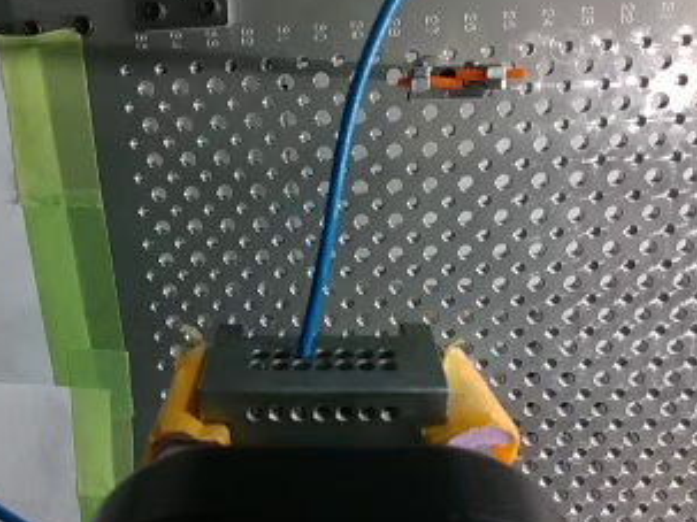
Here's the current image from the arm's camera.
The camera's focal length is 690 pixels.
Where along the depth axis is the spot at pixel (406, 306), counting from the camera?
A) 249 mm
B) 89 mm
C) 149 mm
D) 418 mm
D
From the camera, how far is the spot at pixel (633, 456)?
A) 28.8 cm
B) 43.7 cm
B
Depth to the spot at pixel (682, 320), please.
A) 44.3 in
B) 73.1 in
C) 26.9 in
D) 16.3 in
D
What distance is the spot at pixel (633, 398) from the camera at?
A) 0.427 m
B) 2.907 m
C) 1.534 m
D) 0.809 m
A
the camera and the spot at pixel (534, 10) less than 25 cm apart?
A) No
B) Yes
A
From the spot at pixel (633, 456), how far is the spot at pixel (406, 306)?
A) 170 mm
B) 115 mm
A
